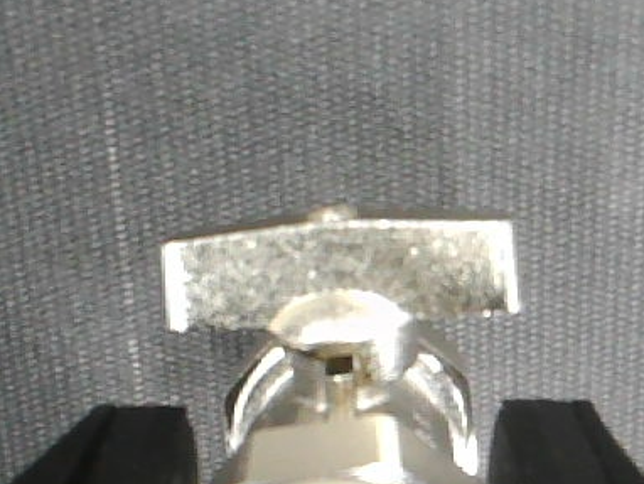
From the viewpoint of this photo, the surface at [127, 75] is 14 centimeters away.
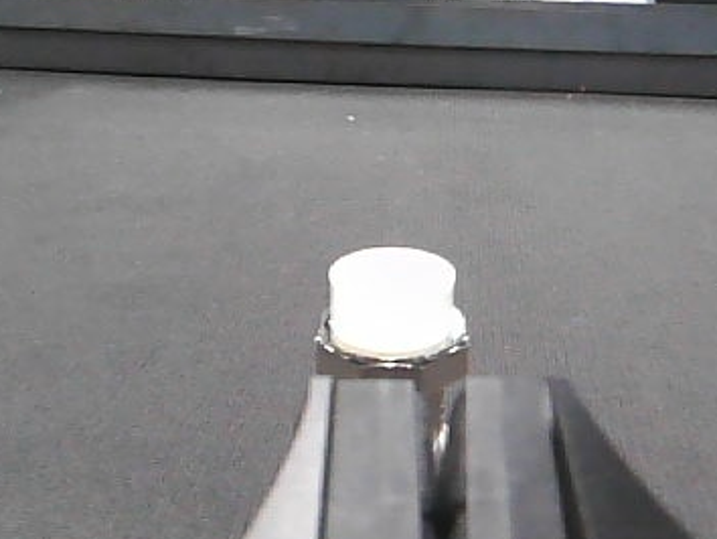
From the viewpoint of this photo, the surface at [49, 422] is 43 centimeters away.
